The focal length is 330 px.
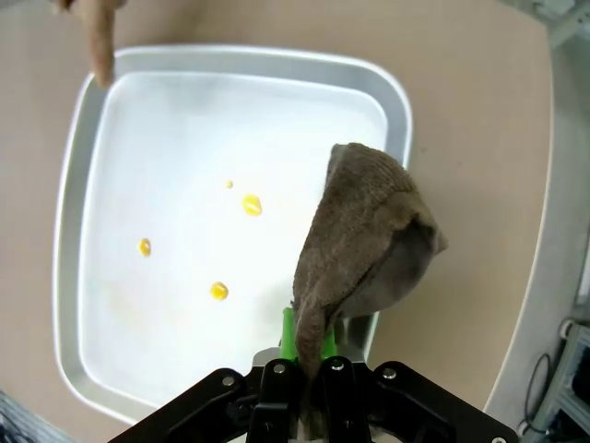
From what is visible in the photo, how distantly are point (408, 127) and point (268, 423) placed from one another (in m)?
0.221

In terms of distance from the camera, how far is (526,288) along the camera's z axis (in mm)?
250

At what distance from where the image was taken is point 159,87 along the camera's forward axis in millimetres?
275

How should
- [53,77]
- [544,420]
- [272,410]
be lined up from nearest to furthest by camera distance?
[272,410] < [53,77] < [544,420]

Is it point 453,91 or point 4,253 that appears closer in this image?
point 453,91

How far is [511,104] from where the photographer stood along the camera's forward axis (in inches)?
9.51

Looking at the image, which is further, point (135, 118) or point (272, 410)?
point (135, 118)

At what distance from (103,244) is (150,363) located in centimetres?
12.4

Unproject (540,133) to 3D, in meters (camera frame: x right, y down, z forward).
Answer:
(0.223, -0.086, 0.240)

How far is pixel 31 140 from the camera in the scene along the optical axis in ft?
0.980

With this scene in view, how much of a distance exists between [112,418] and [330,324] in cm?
35.2

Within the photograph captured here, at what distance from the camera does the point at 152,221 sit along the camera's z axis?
28.1 centimetres

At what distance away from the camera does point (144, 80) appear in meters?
0.276

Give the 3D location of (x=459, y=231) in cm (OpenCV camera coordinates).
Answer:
(13.5, 0.2, 25.4)

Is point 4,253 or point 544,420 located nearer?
point 4,253

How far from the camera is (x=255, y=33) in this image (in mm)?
264

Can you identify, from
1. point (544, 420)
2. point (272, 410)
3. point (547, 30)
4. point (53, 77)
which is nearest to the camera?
point (272, 410)

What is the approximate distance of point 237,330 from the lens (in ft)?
0.914

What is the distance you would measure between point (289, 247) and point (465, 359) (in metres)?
0.187

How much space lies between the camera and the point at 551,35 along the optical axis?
0.230 metres

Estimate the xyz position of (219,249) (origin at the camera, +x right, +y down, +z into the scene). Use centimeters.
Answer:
(-6.3, 1.8, 27.6)

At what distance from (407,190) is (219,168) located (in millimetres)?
196

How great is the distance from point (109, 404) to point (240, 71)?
347 mm
